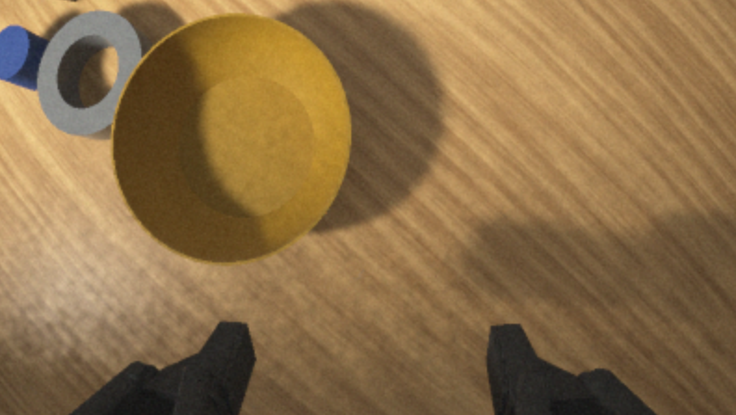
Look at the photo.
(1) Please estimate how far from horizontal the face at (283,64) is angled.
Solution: 52°.
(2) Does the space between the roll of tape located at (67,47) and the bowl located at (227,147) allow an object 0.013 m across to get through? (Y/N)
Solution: N.
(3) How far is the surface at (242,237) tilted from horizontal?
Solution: 54°.
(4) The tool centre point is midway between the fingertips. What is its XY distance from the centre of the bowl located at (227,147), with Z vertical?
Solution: 0.077 m.
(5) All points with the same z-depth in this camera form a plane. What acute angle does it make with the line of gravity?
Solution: 89°.
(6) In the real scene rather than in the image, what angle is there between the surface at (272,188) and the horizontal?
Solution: 0°.
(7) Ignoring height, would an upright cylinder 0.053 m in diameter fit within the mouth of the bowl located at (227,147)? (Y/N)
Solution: Y.
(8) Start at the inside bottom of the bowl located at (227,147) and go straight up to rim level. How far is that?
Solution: 0.031 m.
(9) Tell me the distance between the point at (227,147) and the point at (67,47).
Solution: 0.087 m.
